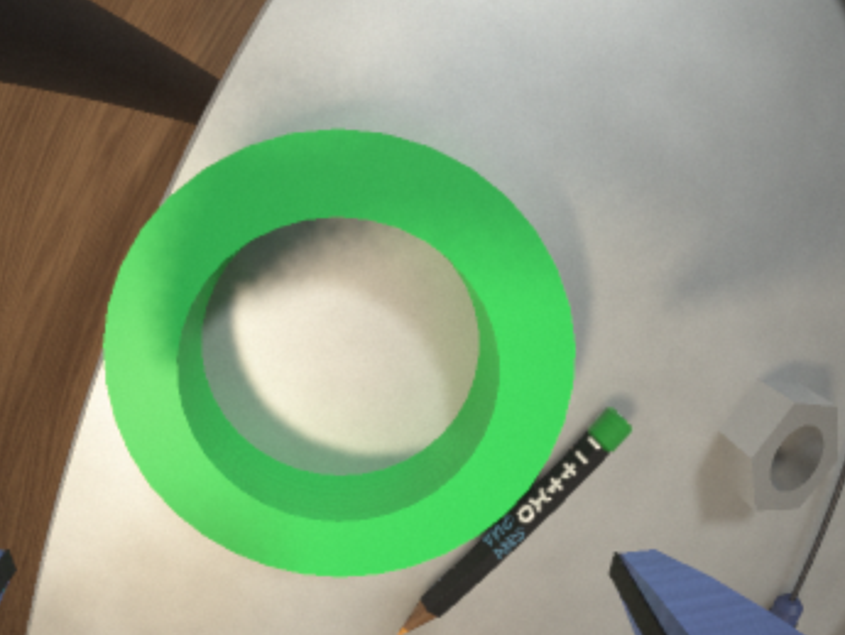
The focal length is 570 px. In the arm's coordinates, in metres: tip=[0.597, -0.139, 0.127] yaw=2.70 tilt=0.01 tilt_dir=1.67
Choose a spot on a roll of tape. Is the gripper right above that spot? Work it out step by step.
Roll of tape: pixel (280, 494)
Going straight down, the gripper lands at: (320, 391)
Gap right in the image: about -0.011 m
Gap up in the image: about -0.022 m
Image right, in the arm's axes = (cos(yaw), sin(yaw)) = (cos(2.70), sin(2.70)) = (-0.904, 0.427)
Image up, in the arm's axes = (-sin(yaw), cos(yaw)) = (-0.427, -0.904)
Move = gap right * image right + gap up * image up = -0.011 * (-0.904, 0.427) + (-0.022) * (-0.427, -0.904) = (0.019, 0.015) m
Target = tip + move = (0.597, -0.139) + (0.019, 0.015) = (0.616, -0.124) m
Distance to move = sqrt(0.019^2 + 0.015^2) = 0.024 m
Lined up (within 0.02 m)? 0.024 >= 0.02, so no
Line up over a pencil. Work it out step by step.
Pencil: pixel (522, 518)
Going straight down, the gripper lands at: (320, 391)
Gap right in the image: about 0.059 m
Gap up in the image: about -0.038 m
Image right, in the arm's axes = (cos(yaw), sin(yaw)) = (cos(2.70), sin(2.70)) = (-0.904, 0.427)
Image up, in the arm's axes = (-sin(yaw), cos(yaw)) = (-0.427, -0.904)
Move = gap right * image right + gap up * image up = 0.059 * (-0.904, 0.427) + (-0.038) * (-0.427, -0.904) = (-0.037, 0.060) m
Target = tip + move = (0.597, -0.139) + (-0.037, 0.060) = (0.560, -0.079) m
Distance to move = sqrt((-0.037)^2 + 0.060^2) = 0.070 m
Already lined up (within 0.02 m)? 0.070 >= 0.02, so no
